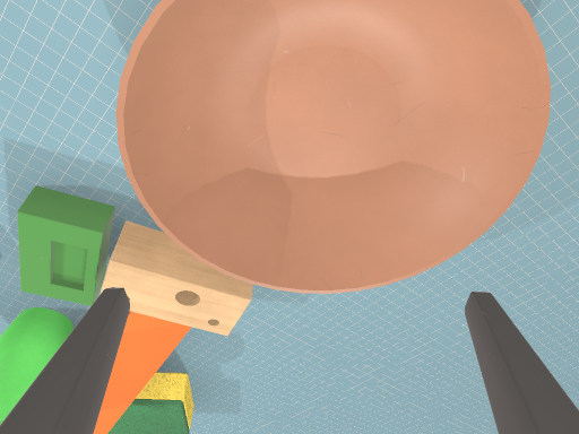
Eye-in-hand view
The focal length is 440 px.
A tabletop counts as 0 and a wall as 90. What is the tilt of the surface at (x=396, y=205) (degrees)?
36

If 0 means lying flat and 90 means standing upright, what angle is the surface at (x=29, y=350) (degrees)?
85

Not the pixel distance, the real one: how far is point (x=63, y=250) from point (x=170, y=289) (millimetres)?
69

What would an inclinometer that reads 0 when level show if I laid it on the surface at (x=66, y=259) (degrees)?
0

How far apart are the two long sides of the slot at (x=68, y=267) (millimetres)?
21

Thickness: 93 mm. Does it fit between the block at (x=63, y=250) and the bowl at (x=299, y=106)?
No.

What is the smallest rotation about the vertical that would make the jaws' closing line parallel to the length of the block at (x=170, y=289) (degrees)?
25

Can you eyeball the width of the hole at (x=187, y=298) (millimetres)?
15

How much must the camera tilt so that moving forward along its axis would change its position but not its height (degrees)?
48

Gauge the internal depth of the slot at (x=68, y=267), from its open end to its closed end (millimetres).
5

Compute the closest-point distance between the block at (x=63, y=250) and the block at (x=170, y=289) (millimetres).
4

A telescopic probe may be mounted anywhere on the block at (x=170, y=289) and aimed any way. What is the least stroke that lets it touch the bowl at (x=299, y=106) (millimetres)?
27

